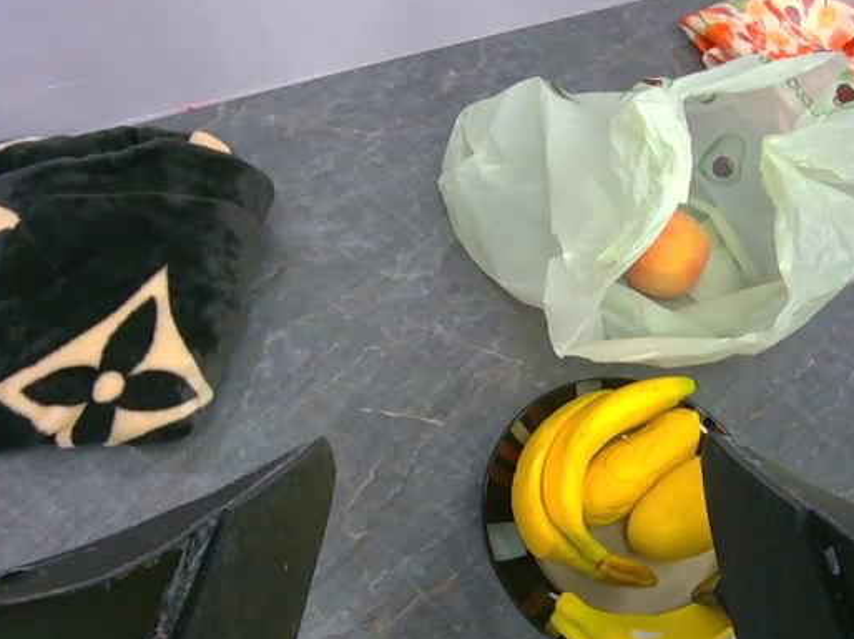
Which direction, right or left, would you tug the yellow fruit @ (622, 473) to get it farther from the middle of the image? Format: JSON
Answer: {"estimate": "right"}
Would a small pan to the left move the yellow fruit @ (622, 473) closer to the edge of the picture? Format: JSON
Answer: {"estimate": "yes"}
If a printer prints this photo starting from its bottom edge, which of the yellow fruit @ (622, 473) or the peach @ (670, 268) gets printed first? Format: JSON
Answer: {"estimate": "the yellow fruit"}
